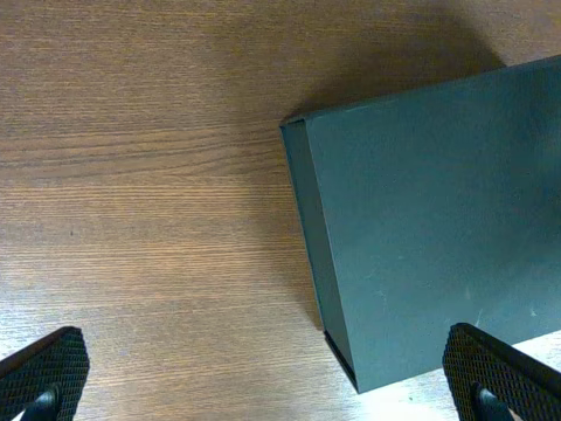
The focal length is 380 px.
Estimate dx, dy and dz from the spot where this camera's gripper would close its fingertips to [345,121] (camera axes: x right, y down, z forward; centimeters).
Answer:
(4.1, -8.5, 12.4)

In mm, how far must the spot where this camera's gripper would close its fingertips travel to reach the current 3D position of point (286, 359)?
253

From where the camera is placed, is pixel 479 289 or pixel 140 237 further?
pixel 140 237

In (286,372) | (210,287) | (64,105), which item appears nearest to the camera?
(64,105)

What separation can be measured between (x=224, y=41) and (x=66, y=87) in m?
0.119

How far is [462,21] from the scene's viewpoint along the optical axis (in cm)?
30.6

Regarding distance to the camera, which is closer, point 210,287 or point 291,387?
point 210,287

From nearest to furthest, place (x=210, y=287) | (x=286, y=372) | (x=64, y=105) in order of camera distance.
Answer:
(x=64, y=105) → (x=210, y=287) → (x=286, y=372)

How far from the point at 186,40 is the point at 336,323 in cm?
23.0

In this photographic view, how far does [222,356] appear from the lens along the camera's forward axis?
318mm

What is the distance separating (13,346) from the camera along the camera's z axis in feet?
0.944

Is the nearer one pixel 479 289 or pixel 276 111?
pixel 479 289

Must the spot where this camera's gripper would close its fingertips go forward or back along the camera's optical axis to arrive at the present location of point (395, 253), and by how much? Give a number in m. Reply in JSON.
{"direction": "forward", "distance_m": 0.141}

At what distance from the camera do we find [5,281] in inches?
10.97

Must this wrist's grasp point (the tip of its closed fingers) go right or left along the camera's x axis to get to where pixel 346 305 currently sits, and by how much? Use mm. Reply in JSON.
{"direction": "right", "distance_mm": 44}

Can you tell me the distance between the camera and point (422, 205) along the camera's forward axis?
0.234 m

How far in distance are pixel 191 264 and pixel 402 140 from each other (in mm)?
183

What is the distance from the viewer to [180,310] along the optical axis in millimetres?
306

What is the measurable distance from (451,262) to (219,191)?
0.172 meters

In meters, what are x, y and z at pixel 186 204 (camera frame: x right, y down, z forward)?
(-0.073, -0.005, 0.293)

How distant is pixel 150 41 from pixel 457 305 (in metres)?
0.279

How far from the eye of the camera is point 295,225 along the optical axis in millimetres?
310

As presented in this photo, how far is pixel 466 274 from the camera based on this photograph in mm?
246

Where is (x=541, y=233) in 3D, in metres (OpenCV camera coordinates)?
(0.171, 0.015, 0.252)

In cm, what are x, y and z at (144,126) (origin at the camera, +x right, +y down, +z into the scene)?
(-10.1, -6.2, 27.8)

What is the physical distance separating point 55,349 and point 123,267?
0.737 feet

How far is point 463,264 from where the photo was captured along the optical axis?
0.245 meters
